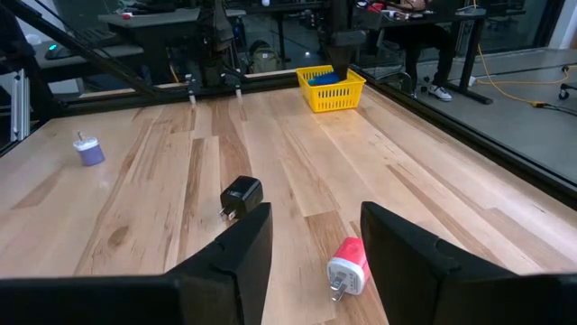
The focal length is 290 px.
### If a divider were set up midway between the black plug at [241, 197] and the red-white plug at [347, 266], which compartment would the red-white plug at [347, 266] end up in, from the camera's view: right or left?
right

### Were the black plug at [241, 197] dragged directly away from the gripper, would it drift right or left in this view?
left

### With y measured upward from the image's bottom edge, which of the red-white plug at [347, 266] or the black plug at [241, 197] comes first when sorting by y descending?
the black plug

